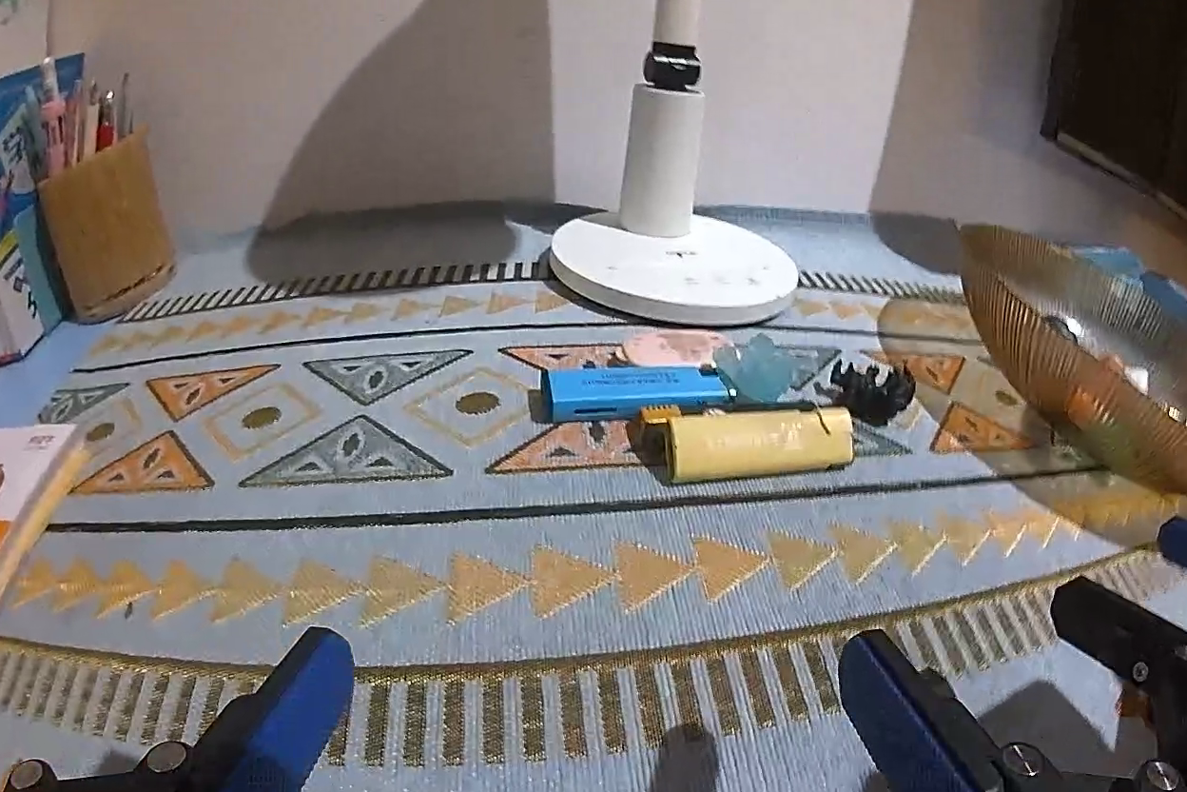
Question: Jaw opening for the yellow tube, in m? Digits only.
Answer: 0.024

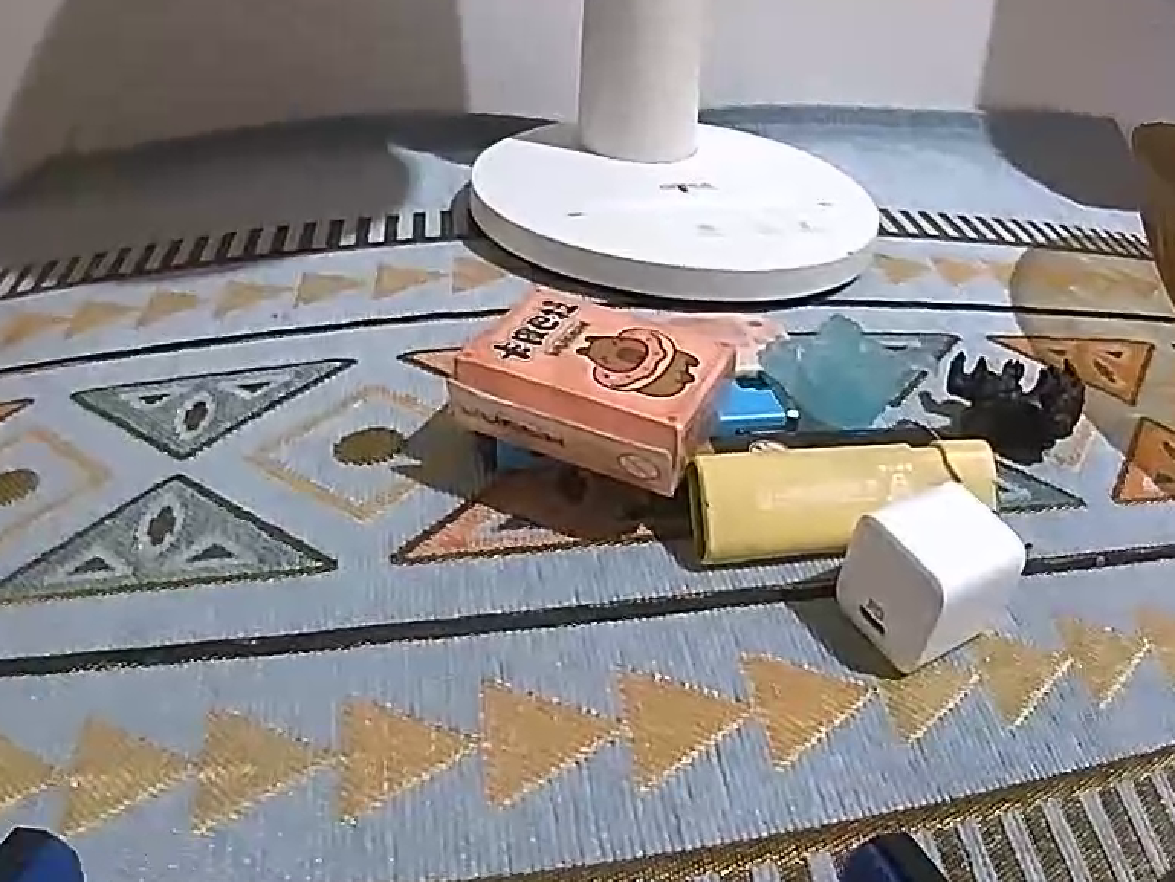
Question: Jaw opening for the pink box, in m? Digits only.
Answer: 0.057

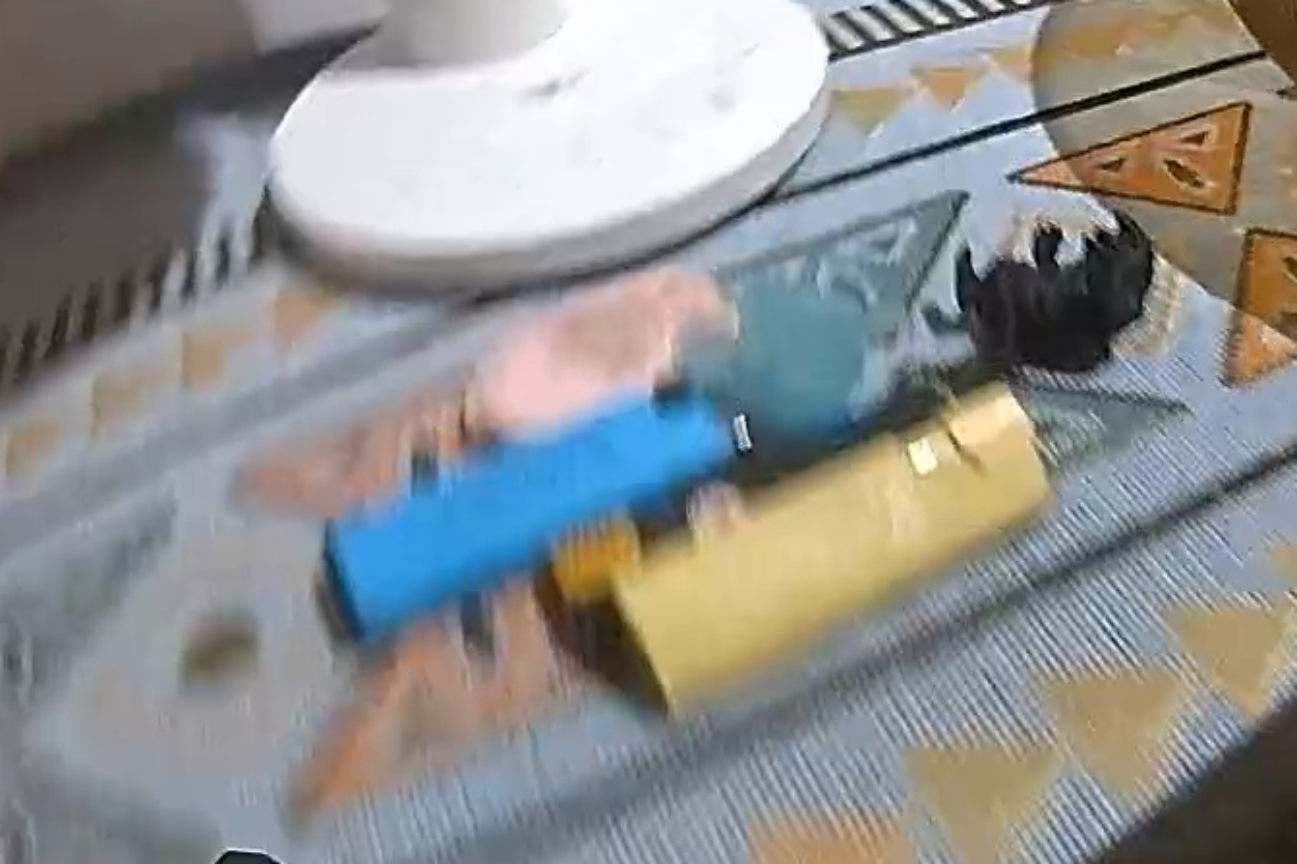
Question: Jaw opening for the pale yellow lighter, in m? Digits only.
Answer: 0.025

